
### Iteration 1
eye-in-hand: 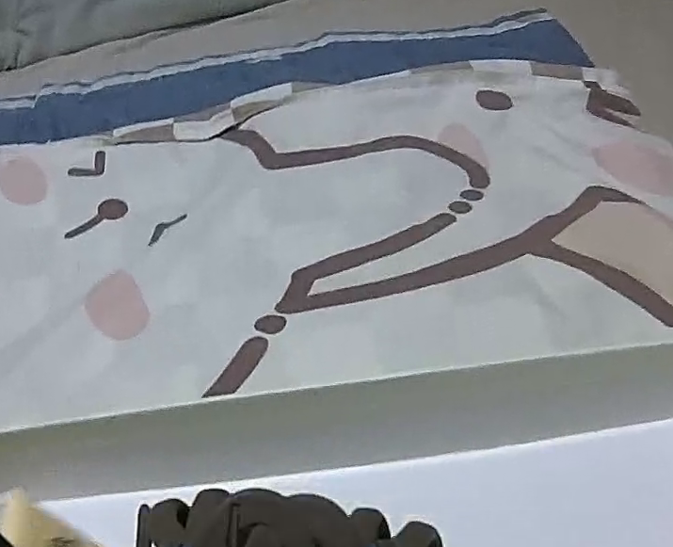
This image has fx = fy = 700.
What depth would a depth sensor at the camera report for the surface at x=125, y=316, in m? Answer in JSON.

{"estimate_m": 0.328}

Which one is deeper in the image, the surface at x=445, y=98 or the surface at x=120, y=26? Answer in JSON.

{"estimate": "surface at x=120, y=26"}

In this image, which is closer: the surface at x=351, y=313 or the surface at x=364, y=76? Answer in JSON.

{"estimate": "surface at x=351, y=313"}

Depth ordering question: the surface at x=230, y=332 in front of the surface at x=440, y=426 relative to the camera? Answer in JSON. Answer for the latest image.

{"estimate": false}


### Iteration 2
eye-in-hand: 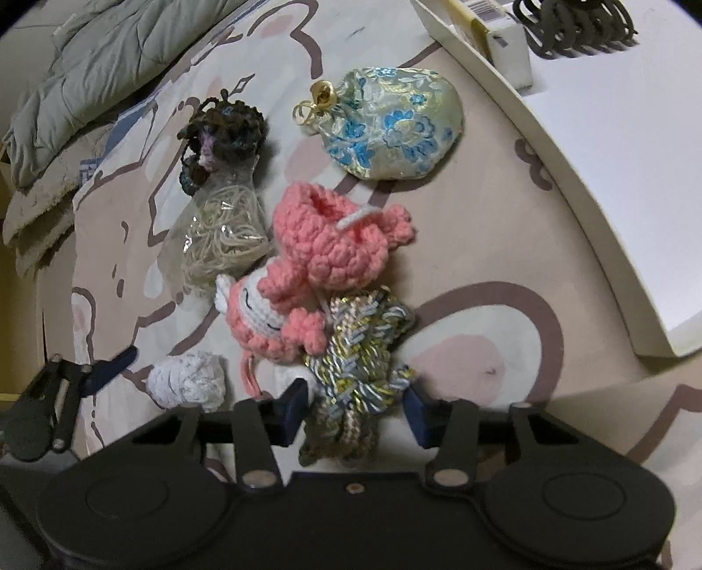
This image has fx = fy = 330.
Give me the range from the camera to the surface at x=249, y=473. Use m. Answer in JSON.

{"estimate_m": 0.057}

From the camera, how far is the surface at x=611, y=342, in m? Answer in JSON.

{"estimate_m": 0.122}

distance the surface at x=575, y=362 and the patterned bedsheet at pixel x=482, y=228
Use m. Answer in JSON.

{"estimate_m": 0.083}

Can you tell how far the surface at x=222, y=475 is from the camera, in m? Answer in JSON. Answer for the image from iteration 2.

{"estimate_m": 0.216}

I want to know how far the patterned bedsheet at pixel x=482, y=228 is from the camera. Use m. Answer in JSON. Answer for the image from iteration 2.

{"estimate_m": 0.159}


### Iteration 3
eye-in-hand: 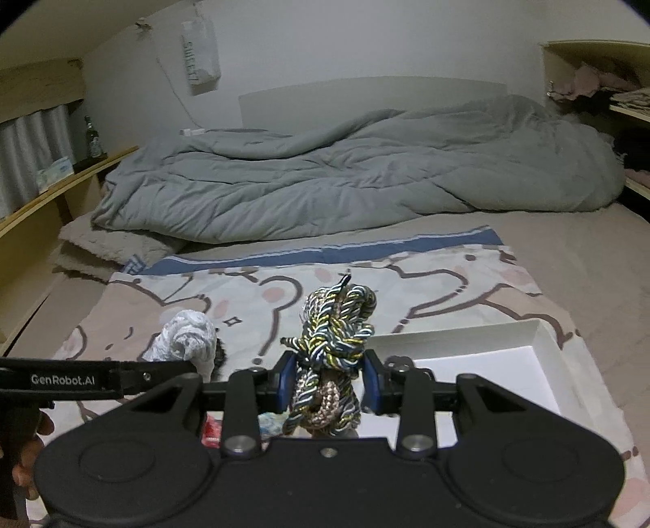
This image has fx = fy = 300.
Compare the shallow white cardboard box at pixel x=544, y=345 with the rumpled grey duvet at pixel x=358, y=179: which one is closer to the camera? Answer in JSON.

{"estimate": "shallow white cardboard box"}

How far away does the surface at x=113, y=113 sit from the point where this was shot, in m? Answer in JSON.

{"estimate_m": 1.024}

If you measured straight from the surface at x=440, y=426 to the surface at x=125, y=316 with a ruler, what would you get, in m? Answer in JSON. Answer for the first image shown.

{"estimate_m": 0.161}

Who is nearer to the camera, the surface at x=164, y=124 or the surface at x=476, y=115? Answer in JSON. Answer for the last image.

{"estimate": "surface at x=476, y=115"}

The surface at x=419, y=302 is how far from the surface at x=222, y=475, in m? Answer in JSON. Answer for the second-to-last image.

{"estimate_m": 0.199}

